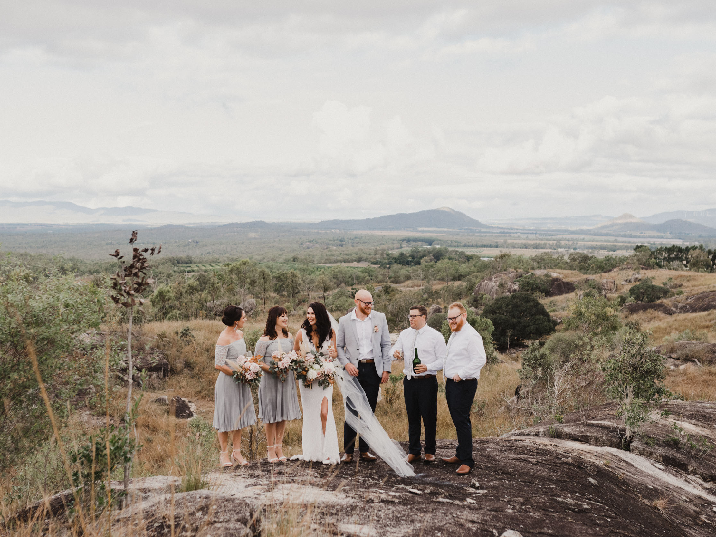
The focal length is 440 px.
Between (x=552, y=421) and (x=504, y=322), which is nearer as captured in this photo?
(x=552, y=421)

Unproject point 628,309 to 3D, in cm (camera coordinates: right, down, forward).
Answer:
(2283, 352, 3816)

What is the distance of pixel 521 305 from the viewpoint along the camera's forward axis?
33.4 m

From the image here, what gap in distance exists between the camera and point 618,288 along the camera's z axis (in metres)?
53.1

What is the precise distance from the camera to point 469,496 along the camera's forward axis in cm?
494

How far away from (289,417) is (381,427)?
1.47 meters

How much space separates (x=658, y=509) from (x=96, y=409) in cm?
689

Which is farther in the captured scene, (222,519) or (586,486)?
(586,486)

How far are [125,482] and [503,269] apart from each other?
240 feet

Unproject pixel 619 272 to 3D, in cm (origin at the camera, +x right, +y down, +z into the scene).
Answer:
(3923, 59, 6788)

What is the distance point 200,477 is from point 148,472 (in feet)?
12.6

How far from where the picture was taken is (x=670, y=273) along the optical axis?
59.6 m

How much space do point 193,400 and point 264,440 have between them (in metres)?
8.89

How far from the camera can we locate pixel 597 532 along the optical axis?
14.3 feet

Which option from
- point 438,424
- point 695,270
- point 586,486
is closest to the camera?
point 586,486

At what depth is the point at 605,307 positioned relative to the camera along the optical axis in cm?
2461

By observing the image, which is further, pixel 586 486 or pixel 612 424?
pixel 612 424

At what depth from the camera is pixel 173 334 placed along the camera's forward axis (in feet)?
65.6

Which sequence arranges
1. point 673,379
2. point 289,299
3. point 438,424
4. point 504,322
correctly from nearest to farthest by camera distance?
point 438,424 < point 673,379 < point 504,322 < point 289,299

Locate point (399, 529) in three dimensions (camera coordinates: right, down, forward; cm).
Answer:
(37, 234, 399)

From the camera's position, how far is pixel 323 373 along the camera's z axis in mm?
6120

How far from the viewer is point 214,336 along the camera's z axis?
69.4 feet

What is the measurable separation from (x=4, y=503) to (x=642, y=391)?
9351 millimetres
